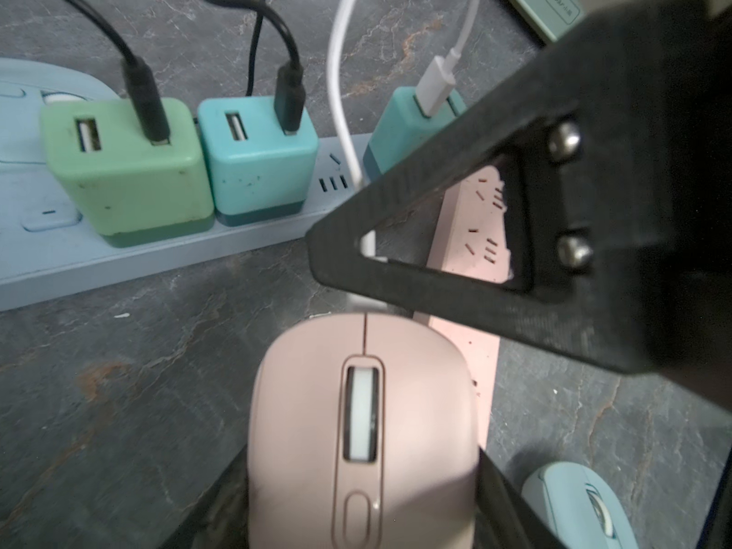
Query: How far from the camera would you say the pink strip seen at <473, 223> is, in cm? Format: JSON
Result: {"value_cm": 19.8}
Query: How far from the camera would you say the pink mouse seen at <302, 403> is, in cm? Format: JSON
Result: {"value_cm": 7.7}
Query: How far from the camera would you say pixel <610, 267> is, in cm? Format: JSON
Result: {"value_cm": 6.1}
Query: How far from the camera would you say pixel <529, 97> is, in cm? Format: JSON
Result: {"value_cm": 6.4}
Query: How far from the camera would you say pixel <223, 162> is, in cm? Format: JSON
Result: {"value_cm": 10.4}
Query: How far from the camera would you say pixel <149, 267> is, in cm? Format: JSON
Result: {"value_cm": 14.0}
